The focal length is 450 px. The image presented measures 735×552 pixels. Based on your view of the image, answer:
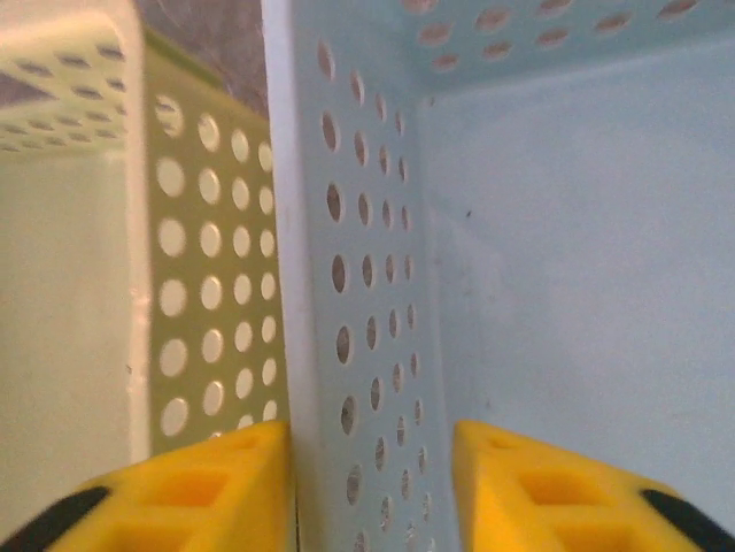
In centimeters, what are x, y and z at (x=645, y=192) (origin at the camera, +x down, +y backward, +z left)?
(-2.4, -13.3, -8.2)

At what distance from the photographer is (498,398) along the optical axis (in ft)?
0.490

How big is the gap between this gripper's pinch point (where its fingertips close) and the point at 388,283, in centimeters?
4.4

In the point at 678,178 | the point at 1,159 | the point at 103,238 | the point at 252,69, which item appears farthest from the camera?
the point at 1,159

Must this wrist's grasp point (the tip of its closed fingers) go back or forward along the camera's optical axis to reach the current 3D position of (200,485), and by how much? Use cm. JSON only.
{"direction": "back", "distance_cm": 2.2}

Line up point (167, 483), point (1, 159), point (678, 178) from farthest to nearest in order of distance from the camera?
point (1, 159), point (678, 178), point (167, 483)

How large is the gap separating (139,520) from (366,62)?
4.29 inches

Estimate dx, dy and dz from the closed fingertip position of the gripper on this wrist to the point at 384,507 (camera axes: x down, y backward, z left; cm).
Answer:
(2.3, -1.6, -0.3)

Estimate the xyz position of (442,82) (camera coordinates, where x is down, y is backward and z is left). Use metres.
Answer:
(-0.062, -0.146, -0.023)

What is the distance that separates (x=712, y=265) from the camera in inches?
5.04

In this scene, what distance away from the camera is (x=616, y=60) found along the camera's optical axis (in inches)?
5.28

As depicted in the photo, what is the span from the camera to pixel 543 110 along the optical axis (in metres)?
0.141

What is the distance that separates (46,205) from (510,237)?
215 mm

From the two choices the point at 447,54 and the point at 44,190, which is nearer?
the point at 447,54

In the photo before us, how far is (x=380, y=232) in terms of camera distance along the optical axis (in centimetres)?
12.0

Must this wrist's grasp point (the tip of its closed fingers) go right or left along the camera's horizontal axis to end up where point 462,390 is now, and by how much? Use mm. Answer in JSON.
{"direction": "right", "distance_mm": 30}

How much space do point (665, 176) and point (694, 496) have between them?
0.095 meters

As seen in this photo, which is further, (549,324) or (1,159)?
(1,159)

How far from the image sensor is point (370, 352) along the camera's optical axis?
0.108 metres

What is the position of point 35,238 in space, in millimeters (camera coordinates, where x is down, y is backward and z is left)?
(-17, -219, 166)

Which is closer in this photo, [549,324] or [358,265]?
[358,265]

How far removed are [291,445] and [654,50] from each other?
146mm

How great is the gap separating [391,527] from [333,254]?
7.2 centimetres

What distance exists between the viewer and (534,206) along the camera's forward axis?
0.143 m

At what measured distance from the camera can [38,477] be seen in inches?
8.79

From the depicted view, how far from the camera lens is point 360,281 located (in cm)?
10.5

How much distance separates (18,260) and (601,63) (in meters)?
0.268
